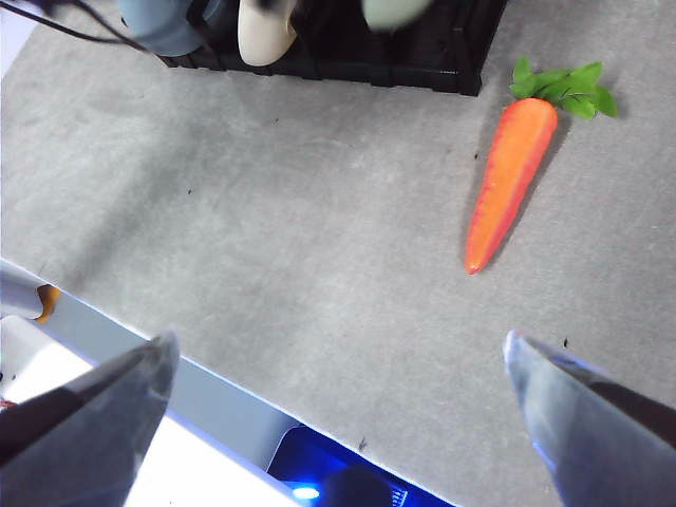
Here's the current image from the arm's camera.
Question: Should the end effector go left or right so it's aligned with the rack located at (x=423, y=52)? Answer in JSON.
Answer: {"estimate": "right"}

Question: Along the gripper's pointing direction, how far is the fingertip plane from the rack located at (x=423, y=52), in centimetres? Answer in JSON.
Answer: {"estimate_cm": 37.0}

